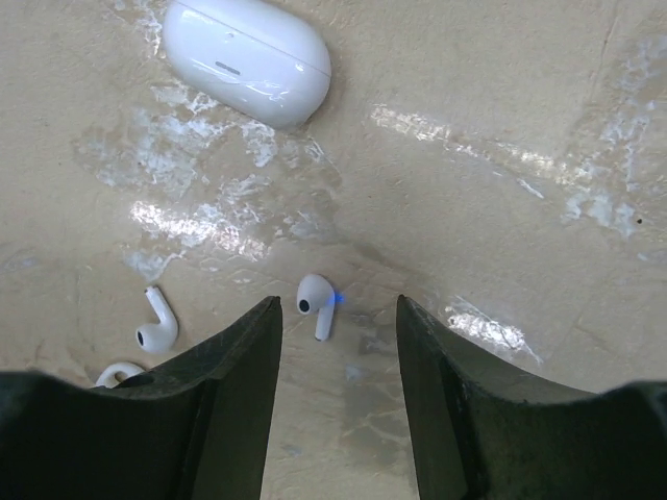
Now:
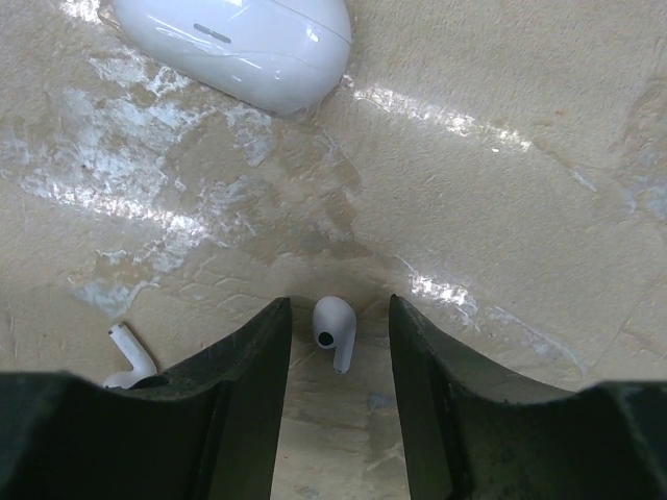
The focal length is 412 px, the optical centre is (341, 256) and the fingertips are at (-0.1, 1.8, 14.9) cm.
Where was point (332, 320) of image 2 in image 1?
[314, 293]
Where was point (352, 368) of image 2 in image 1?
[331, 339]
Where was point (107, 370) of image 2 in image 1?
[141, 322]
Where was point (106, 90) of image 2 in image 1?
[160, 108]
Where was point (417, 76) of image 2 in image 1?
[388, 101]
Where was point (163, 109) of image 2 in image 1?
[197, 123]
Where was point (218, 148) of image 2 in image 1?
[234, 153]
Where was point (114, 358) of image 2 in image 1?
[147, 313]
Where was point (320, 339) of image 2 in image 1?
[300, 305]
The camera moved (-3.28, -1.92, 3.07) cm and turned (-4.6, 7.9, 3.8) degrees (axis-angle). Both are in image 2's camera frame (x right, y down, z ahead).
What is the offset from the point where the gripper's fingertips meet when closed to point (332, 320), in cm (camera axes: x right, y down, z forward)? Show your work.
Same point in image 1: (314, 293)
Lens distortion: small
With the camera's turn undone = (314, 293) rotated by (4.6, -7.9, -3.8) degrees = (258, 264)
Parallax in x = 258 − 332 = -74 px
Pixels from centre = 258 − 341 = -83 px
Depth = (focal length × move right − pixels from centre × move ahead) / parallax = (412 × (-3.28) − (-83) × 3.07) / (-74) = (-1351.36 − (-254.81)) / (-74) = -1096.55 / (-74) = 14.8 cm
Right of the camera = (x − centre x) × depth / focal length = (332 − 341) × 14.8 / 412 = -0.3 cm
Down from the camera = (y − centre y) × depth / focal length = (320 − 256) × 14.8 / 412 = 2.3 cm
From the fingertips = (right, down, depth) − fingertips = (-0.3, 2.3, 14.8) − (-0.1, 1.8, 14.9) = (-0.2, 0.5, -0.1) cm
If I closed now, would that point be between the fingertips? yes
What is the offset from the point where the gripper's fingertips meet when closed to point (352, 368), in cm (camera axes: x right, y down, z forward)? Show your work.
Same point in image 1: (331, 339)
Lens distortion: small
With the camera's turn undone = (331, 339) rotated by (4.6, -7.9, -3.8) degrees = (279, 308)
Parallax in x = 279 − 352 = -73 px
Pixels from centre = 279 − 341 = -62 px
Depth = (focal length × move right − pixels from centre × move ahead) / parallax = (412 × (-3.28) − (-62) × 3.07) / (-73) = (-1351.36 − (-190.34)) / (-73) = -1161.02 / (-73) = 15.9 cm
Right of the camera = (x − centre x) × depth / focal length = (352 − 341) × 15.9 / 412 = 0.4 cm
Down from the camera = (y − centre y) × depth / focal length = (368 − 256) × 15.9 / 412 = 4.3 cm
From the fingertips = (right, down, depth) − fingertips = (0.4, 4.3, 15.9) − (-0.1, 1.8, 14.9) = (0.5, 2.5, 1.0) cm
If I closed now, would that point be between the fingertips? no
